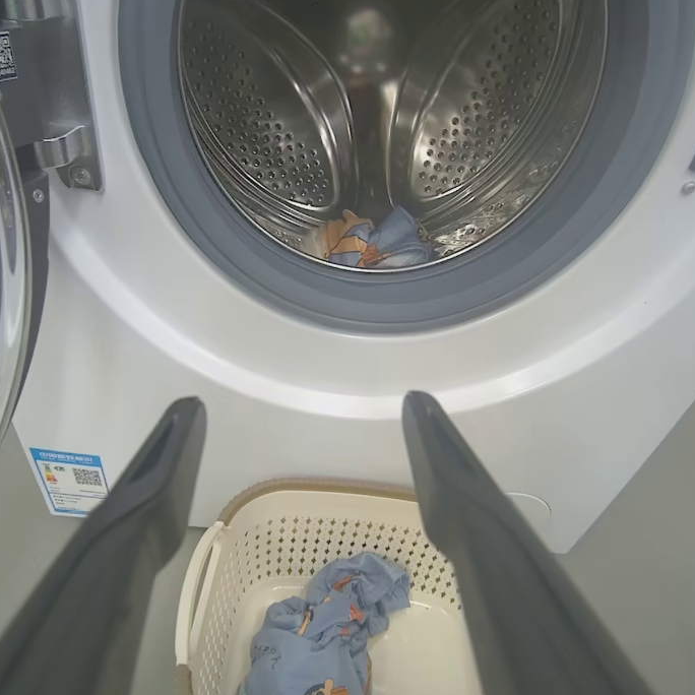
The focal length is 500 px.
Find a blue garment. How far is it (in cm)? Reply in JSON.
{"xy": [311, 662], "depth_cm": 38.7}
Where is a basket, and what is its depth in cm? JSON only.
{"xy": [293, 525], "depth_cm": 48.2}
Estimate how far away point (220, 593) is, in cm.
41.5
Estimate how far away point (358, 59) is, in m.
0.540
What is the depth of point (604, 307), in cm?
37.0
